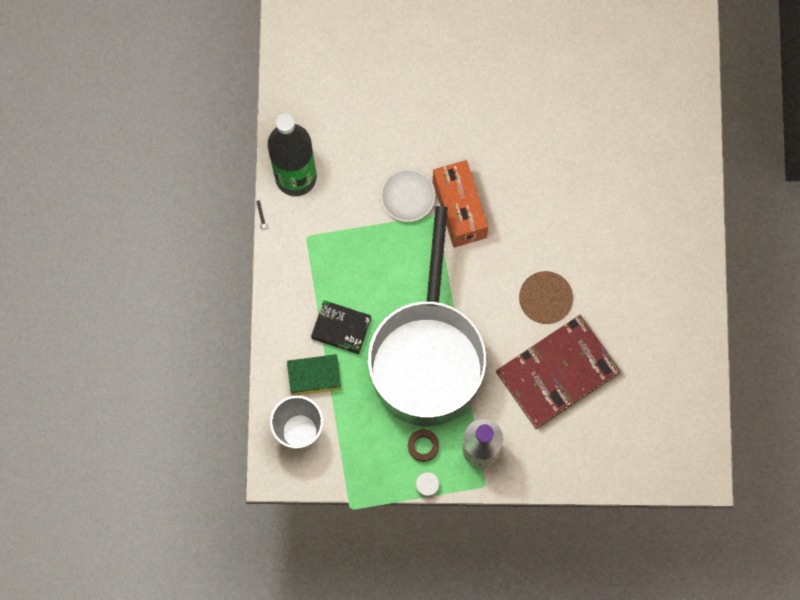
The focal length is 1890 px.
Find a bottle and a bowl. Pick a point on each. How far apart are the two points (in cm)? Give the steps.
Bottle: at (292, 157), depth ~ 321.9 cm
Bowl: at (407, 195), depth ~ 341.0 cm
Difference across the image ~ 20.4 cm
Depth difference = 341.0 - 321.9 = 19.1 cm
Straight-line distance = sqrt(difference across the image**2 + depth difference**2) = sqrt(20.4**2 + 19.1**2) = 27.9 cm
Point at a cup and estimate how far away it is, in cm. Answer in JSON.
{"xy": [296, 422], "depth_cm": 331.4}
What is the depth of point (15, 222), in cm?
410.3
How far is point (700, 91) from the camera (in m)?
3.457
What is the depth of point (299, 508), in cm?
395.3
